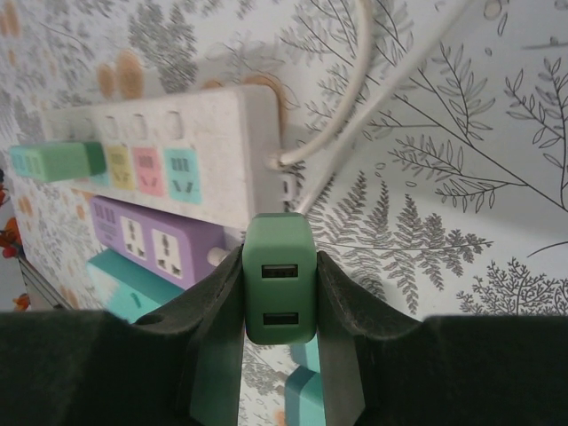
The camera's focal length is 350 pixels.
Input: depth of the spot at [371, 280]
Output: 18.8 centimetres.
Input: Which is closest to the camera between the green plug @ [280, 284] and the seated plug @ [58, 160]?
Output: The green plug.
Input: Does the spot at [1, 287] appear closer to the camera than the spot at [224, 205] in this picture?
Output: No.
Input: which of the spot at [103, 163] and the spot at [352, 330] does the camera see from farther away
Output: The spot at [103, 163].
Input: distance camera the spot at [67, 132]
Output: 31.8 centimetres.
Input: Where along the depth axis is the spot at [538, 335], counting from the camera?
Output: 3.3 centimetres.
